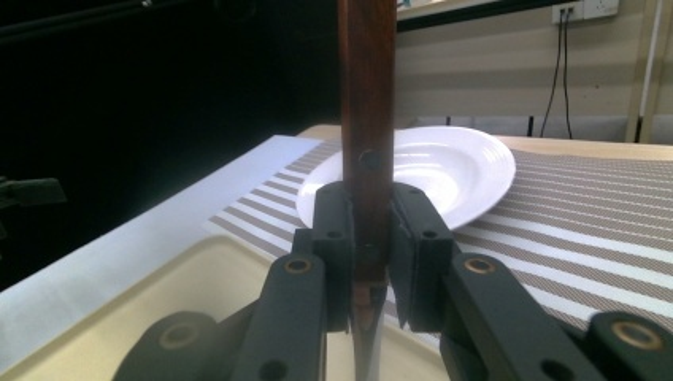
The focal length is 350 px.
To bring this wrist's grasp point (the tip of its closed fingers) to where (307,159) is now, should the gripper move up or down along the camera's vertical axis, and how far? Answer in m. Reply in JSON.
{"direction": "up", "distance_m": 0.053}

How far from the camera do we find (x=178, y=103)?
105.9 cm

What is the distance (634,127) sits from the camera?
1176mm

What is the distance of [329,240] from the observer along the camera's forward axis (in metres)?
0.071

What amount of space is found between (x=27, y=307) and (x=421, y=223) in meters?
0.500

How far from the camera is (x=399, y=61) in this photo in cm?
152.3

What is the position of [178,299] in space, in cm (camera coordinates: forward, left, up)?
(32.2, 14.7, -10.2)

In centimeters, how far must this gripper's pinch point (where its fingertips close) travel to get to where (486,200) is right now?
19.3

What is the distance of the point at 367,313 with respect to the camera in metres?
0.089

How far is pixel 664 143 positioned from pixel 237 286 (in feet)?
4.856

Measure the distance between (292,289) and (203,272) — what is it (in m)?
0.319

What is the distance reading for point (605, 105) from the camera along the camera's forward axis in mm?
1184

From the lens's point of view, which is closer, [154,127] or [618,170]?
[618,170]

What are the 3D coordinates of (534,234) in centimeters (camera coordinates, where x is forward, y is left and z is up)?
(27.1, -15.6, -3.5)

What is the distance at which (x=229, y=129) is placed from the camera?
1163 millimetres

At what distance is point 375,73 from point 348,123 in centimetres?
1.3

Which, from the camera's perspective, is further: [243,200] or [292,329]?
[243,200]

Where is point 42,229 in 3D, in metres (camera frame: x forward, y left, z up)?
(0.906, 0.778, -0.104)

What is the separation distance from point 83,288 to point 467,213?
0.420 meters

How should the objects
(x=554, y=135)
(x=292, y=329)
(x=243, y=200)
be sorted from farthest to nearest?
1. (x=554, y=135)
2. (x=243, y=200)
3. (x=292, y=329)

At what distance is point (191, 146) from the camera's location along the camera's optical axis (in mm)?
1098

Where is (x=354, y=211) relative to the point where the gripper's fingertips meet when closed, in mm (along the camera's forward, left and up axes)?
(-26, 4, 1)

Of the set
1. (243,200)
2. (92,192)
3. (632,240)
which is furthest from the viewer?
(92,192)

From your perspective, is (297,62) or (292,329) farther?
(297,62)

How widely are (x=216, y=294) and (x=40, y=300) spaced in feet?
0.811

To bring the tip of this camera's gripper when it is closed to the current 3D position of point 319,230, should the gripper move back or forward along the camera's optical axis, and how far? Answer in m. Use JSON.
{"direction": "back", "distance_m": 0.038}

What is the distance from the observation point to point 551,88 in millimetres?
1250
